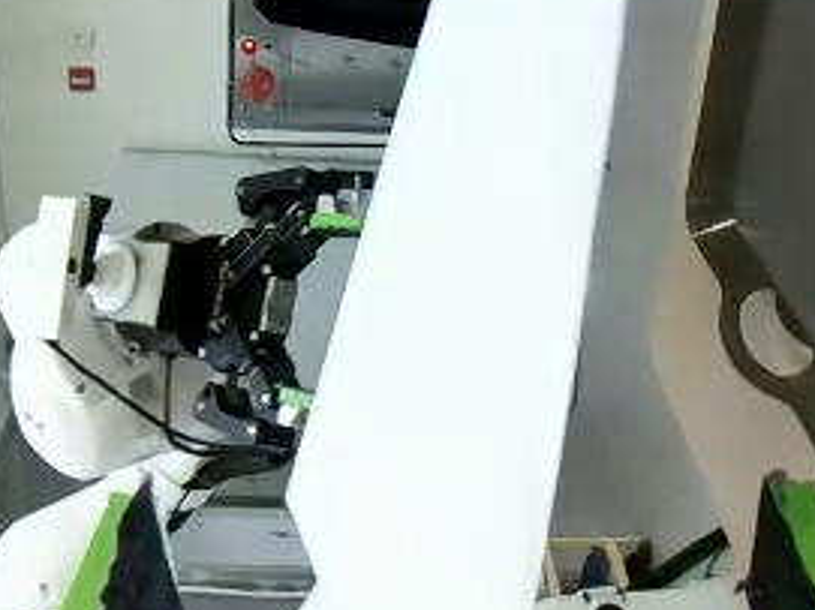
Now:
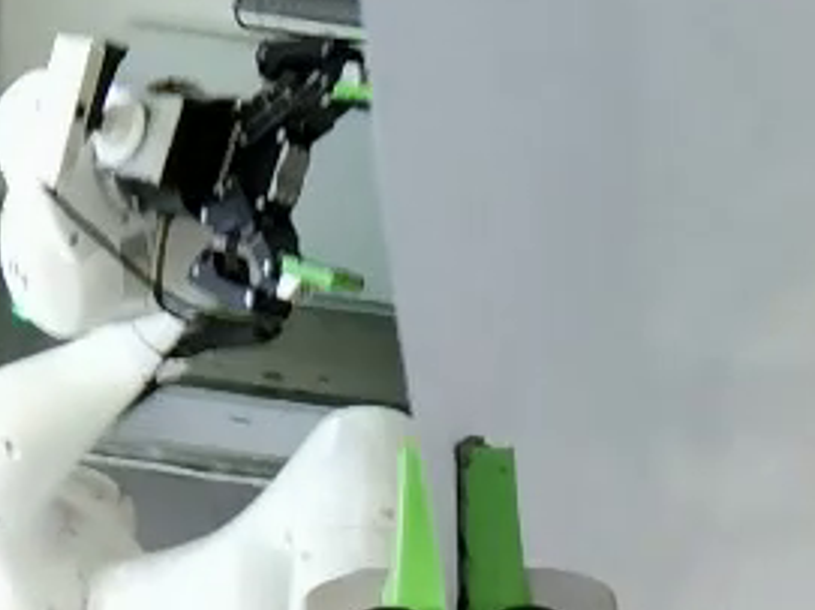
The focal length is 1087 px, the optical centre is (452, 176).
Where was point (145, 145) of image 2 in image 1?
[138, 291]
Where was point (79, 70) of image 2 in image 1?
[67, 225]
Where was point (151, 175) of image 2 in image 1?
[147, 319]
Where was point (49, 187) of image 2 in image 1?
[51, 340]
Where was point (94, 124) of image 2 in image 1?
[87, 276]
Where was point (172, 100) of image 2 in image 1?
[160, 246]
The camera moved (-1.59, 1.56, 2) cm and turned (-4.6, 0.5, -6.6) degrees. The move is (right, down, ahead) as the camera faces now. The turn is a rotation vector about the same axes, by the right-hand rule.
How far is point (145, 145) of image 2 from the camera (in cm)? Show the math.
Same point in image 1: (138, 291)
Lens distortion: too large to triangulate
Depth ≈ 56.6 cm
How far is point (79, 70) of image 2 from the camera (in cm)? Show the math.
Same point in image 1: (67, 225)
Lens distortion: too large to triangulate
Depth ≈ 53.3 cm
